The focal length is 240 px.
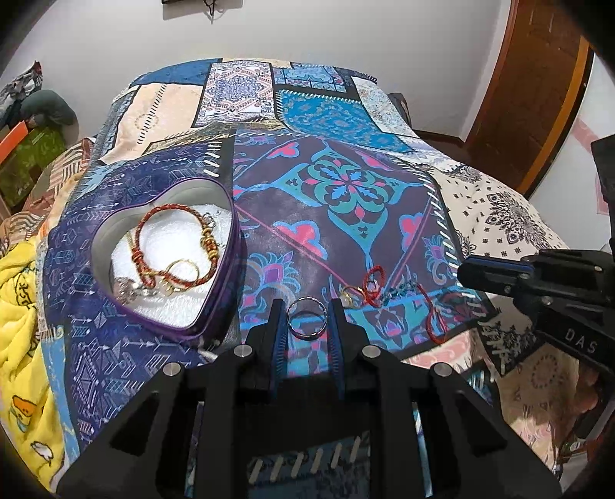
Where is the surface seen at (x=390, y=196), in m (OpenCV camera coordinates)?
(0.069, -0.043, 0.188)

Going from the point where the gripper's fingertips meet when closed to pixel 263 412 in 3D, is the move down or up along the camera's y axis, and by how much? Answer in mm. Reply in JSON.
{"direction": "down", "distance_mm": 47}

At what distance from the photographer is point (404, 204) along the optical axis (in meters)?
0.189

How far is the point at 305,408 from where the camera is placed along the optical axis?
3.98 inches

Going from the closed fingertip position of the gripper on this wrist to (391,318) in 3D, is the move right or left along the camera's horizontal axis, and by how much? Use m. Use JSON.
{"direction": "right", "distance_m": 0.056}

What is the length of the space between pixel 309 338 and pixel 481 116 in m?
2.212

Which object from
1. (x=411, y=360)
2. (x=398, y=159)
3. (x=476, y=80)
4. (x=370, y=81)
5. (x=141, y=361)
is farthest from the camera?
(x=476, y=80)

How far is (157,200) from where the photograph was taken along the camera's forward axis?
0.419 ft

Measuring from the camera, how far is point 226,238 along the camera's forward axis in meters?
0.125

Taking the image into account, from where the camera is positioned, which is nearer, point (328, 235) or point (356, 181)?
point (328, 235)

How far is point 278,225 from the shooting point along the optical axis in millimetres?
163

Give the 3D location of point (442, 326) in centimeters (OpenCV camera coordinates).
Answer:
(9.7, 5.7, 14.5)

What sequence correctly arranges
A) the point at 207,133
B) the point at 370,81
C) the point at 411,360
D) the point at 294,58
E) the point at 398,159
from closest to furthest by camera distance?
1. the point at 411,360
2. the point at 207,133
3. the point at 398,159
4. the point at 370,81
5. the point at 294,58

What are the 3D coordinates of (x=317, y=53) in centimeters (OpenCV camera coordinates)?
(5.1, -108.9, 99.2)

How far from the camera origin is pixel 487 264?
0.385ft

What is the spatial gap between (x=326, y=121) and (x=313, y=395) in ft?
1.570

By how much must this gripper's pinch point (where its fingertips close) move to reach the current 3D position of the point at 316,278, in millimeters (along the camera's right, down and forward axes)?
(5, -15, 21)

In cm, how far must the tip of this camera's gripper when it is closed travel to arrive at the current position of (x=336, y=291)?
2.8

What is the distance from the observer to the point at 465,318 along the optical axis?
5.90 inches

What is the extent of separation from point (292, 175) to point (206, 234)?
8.8 cm

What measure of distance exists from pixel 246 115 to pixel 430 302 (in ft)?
1.451

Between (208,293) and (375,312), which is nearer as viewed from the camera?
(208,293)

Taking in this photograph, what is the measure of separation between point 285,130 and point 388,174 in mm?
130

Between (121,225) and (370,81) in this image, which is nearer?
(121,225)

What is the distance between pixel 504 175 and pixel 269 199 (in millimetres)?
1928

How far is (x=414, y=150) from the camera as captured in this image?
0.415 m

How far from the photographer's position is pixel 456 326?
0.144 metres
